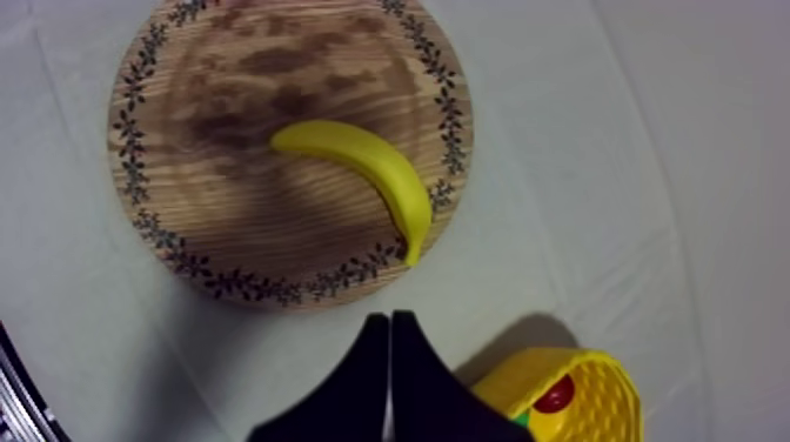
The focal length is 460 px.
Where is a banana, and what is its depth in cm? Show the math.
Position in the image: (330, 140)
Edge pixels: (305, 122), (428, 230)
Size in pixels = √((428 - 305)² + (230 - 122)²) = 164 px
Actual size ≈ 12.4 cm
Distance from the camera = focal length × actual size / size in pixels = 460 × 12.4 / 164 = 34.8 cm
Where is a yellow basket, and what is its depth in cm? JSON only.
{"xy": [602, 415], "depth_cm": 39.8}
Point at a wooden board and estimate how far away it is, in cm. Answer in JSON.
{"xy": [265, 222], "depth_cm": 34.1}
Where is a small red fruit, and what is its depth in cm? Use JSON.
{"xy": [553, 402], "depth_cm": 39.0}
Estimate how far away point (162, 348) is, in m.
0.315
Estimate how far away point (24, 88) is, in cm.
27.0
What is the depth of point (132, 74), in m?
0.299
